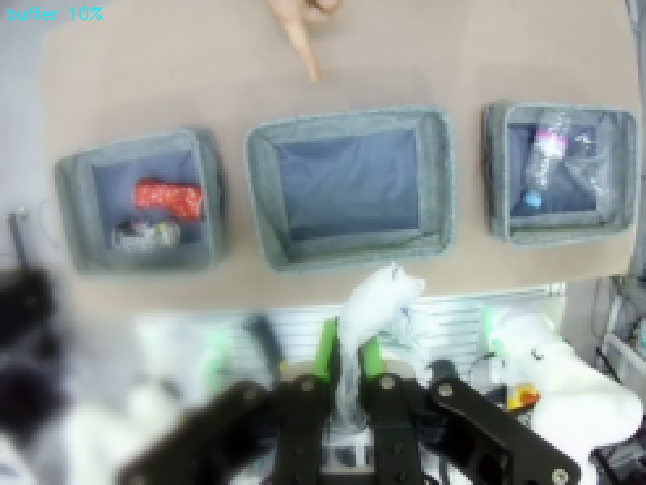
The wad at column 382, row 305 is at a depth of 12.9 centimetres.
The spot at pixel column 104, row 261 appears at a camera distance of 60.8 centimetres.
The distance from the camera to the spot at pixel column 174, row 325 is 81.4 centimetres.
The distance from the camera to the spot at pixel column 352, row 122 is 52.9 centimetres.
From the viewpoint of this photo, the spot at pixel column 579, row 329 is 161.2 centimetres away.
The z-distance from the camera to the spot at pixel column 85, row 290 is 64.2 centimetres.
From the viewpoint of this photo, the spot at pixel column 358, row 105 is 53.3 centimetres away.
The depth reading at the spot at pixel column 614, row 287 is 152.7 centimetres.
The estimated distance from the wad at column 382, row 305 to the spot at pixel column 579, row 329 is 204.4 centimetres.
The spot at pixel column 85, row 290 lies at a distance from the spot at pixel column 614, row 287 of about 222.7 centimetres.
